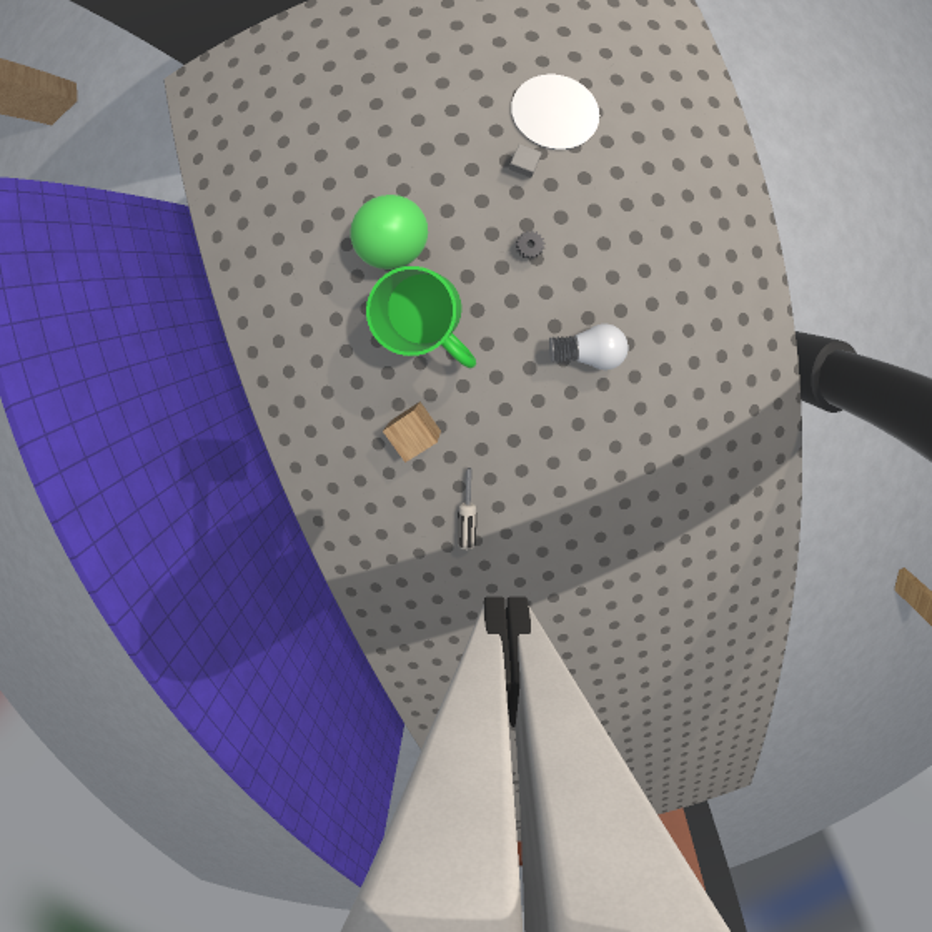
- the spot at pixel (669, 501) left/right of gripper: right
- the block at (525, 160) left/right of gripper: right
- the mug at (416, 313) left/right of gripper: left
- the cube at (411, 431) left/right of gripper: left
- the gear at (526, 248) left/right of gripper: right
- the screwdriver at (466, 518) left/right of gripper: left
